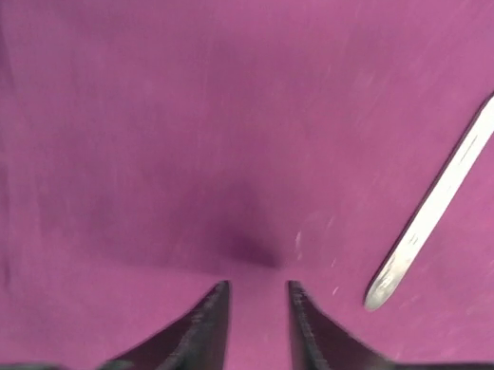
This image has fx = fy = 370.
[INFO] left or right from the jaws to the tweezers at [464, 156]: right
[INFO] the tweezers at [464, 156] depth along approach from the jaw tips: 1.4 inches
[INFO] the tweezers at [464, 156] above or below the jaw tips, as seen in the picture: above
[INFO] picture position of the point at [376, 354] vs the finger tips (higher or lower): lower
